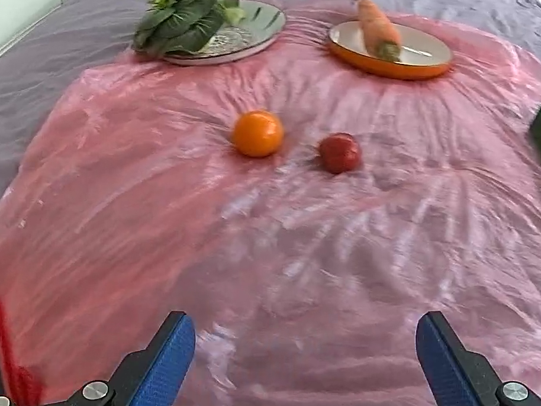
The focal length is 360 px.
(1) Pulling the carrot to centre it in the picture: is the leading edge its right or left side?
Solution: left
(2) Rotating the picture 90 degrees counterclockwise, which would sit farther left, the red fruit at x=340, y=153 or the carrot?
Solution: the carrot
